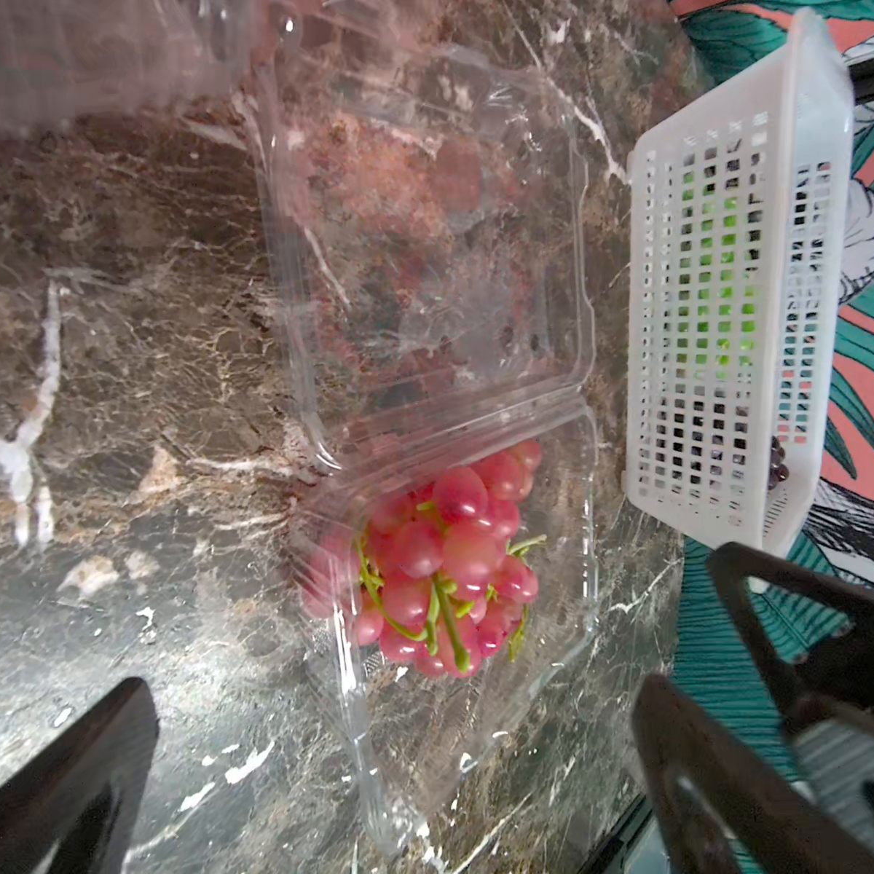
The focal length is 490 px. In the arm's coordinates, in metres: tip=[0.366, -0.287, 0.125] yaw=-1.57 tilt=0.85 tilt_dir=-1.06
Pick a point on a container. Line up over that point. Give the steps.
Container: pixel (423, 174)
Where the gripper would land: (175, 558)
Gap right in the image ~ 0.119 m
Gap up in the image ~ 0.147 m
Image right, in the arm's axes = (cos(yaw), sin(yaw)) = (cos(-1.57), sin(-1.57)) = (0.001, -1.000)
Image up, in the arm's axes = (-sin(yaw), cos(yaw)) = (1.000, 0.001)
Move = gap right * image right + gap up * image up = 0.119 * (0.001, -1.000) + 0.147 * (1.000, 0.001) = (0.147, -0.119) m
Target = tip + move = (0.366, -0.287) + (0.147, -0.119) = (0.513, -0.406) m
Distance to move = sqrt(0.147**2 + (-0.119)**2) = 0.189 m
Lined up to begin with (within 0.02 m)? 0.189 >= 0.02, so no
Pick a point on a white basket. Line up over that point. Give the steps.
White basket: pixel (738, 174)
Where the gripper would land: (175, 558)
Gap right in the image ~ 0.317 m
Gap up in the image ~ 0.175 m
Image right, in the arm's axes = (cos(yaw), sin(yaw)) = (cos(-1.57), sin(-1.57)) = (0.001, -1.000)
Image up, in the arm's axes = (-sin(yaw), cos(yaw)) = (1.000, 0.001)
Move = gap right * image right + gap up * image up = 0.317 * (0.001, -1.000) + 0.175 * (1.000, 0.001) = (0.175, -0.317) m
Target = tip + move = (0.366, -0.287) + (0.175, -0.317) = (0.541, -0.604) m
Distance to move = sqrt(0.175**2 + (-0.317)**2) = 0.362 m
Lined up to begin with (within 0.02 m)? 0.362 >= 0.02, so no
